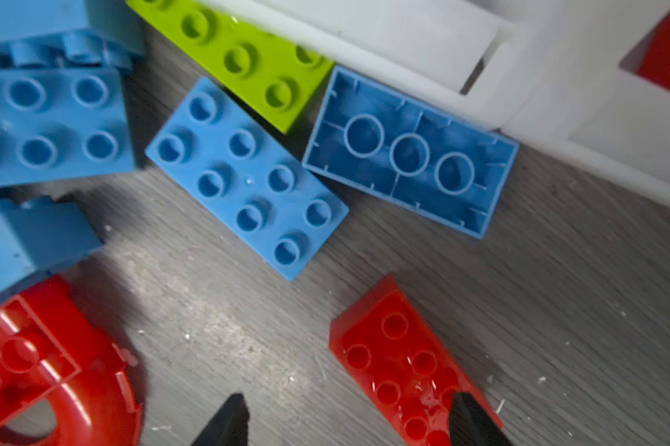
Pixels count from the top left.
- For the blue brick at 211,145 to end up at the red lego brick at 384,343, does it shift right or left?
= right
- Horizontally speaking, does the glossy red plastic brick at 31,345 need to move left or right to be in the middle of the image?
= right
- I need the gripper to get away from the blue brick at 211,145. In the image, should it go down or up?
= down
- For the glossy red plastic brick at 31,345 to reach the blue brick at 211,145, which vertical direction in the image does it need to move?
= up
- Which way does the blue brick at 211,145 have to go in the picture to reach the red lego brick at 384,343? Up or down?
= down
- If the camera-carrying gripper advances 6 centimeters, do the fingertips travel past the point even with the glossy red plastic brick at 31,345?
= Yes.
